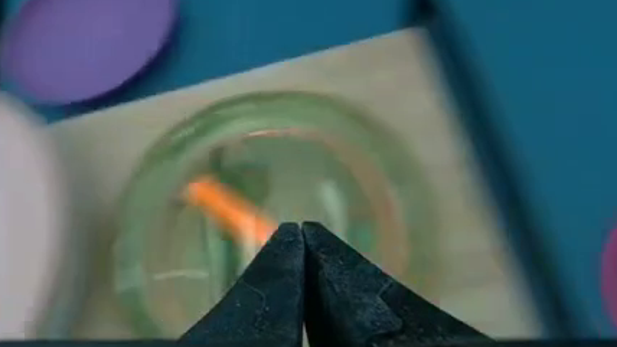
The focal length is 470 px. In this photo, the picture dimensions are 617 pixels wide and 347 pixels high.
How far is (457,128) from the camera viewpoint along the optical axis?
24.1 centimetres

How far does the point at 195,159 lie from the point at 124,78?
0.25 metres

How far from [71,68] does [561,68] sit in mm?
458

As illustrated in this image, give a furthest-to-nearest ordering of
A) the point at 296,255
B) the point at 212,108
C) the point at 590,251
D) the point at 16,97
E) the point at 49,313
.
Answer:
the point at 16,97 > the point at 590,251 > the point at 212,108 > the point at 49,313 > the point at 296,255

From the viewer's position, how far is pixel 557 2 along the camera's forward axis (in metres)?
0.44

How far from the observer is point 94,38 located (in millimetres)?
474

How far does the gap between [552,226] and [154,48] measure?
0.38 m

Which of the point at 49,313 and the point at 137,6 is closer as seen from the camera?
the point at 49,313

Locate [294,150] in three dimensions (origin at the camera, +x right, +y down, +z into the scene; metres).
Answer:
(-0.008, -0.012, 0.244)

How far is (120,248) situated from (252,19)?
30.8 cm

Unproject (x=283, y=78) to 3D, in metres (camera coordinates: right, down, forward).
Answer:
(-0.015, -0.053, 0.262)

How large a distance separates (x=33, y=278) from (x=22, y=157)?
0.06 m

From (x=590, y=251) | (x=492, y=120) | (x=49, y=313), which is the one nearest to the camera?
(x=49, y=313)

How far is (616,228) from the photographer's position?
353 millimetres

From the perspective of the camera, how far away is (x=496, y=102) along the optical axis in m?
0.40

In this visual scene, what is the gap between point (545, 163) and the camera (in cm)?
37.8

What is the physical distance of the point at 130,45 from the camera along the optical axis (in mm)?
463

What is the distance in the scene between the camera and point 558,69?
0.41 metres

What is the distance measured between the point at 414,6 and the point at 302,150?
0.27 metres

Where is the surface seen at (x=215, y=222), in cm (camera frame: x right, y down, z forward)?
(-4.7, 2.5, 23.2)

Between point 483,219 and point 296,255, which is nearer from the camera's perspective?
point 296,255

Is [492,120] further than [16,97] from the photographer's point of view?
No

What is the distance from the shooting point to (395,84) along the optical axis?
25.4 centimetres
